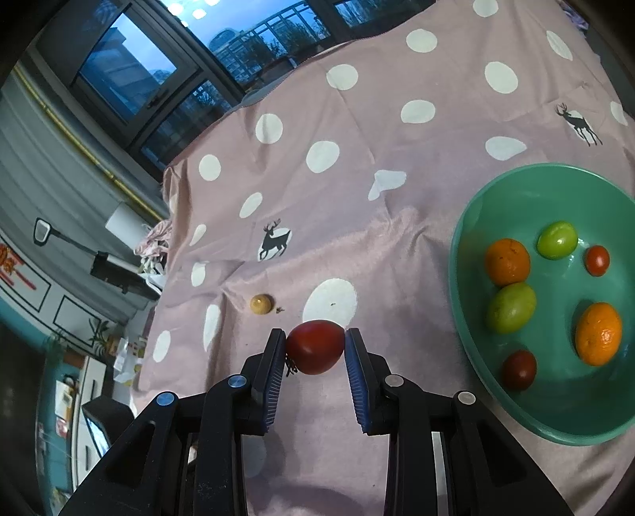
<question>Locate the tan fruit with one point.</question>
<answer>x=261, y=304</answer>
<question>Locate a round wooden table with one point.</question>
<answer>I don't see a round wooden table.</answer>
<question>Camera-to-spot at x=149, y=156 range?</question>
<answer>About 102.6 cm.</answer>
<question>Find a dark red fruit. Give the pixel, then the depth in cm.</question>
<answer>x=316, y=347, 11.1 cm</answer>
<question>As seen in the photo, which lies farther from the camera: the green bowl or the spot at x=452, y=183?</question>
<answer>The spot at x=452, y=183.</answer>
